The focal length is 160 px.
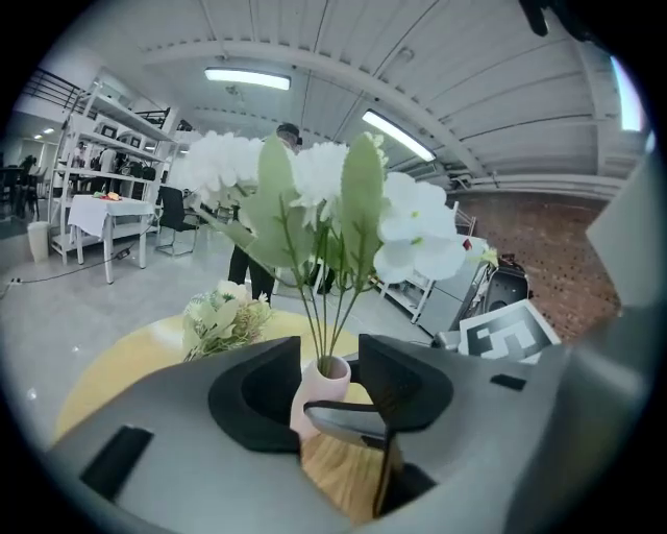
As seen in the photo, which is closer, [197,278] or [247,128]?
[197,278]

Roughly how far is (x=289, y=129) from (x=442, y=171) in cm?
277.0

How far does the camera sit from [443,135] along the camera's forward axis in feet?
5.088

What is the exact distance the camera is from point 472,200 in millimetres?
2229

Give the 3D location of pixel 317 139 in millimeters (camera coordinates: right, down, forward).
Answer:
(-312, -2729, 2979)

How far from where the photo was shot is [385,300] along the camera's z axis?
3.018 meters

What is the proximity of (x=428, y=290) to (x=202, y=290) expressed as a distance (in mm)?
3009

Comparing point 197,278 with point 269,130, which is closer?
point 197,278

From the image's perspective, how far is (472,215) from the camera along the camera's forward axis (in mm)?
2219

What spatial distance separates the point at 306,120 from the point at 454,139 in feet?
8.494

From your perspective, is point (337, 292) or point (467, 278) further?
point (337, 292)

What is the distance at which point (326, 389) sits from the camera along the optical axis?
11.8 centimetres

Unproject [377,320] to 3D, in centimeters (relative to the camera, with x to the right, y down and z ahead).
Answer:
(65.8, 83.7, 211.4)

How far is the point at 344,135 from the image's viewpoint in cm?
263.8

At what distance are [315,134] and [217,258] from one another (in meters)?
3.158

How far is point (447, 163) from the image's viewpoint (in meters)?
2.250

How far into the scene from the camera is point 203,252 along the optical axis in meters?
2.299

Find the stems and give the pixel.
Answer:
(323,312)
